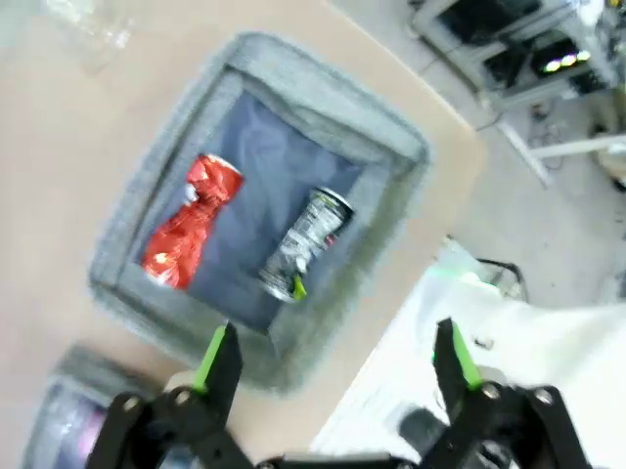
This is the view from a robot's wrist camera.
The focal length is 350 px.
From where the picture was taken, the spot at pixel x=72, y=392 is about 29 cm away.
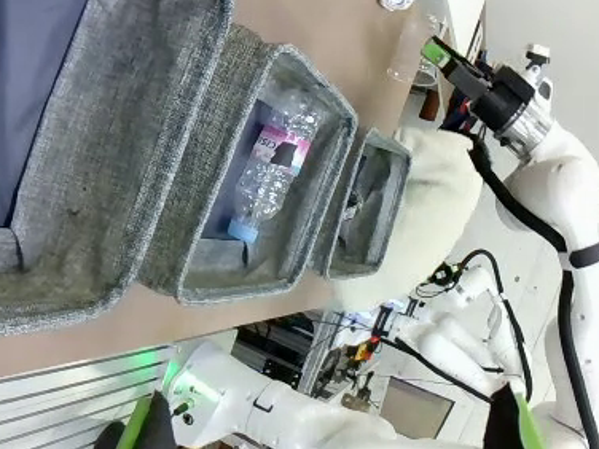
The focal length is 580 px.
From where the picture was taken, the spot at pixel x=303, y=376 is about 205 cm away.
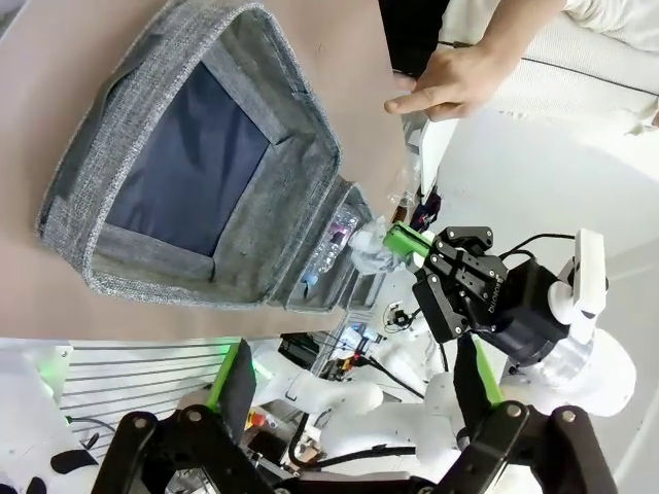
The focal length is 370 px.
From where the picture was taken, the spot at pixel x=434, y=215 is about 284 cm away.
